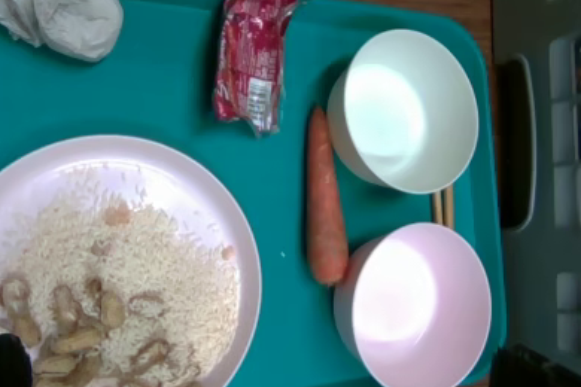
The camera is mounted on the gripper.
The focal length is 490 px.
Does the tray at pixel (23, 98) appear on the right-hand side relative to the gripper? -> no
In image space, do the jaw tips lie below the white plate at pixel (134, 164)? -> yes
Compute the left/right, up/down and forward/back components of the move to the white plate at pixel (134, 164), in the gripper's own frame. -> left 7.8 cm, down 4.7 cm, forward 20.9 cm
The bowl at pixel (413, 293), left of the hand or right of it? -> right
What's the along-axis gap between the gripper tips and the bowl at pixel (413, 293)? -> 22.9 cm
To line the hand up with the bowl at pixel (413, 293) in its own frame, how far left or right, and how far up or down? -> right 11.8 cm, down 16.3 cm
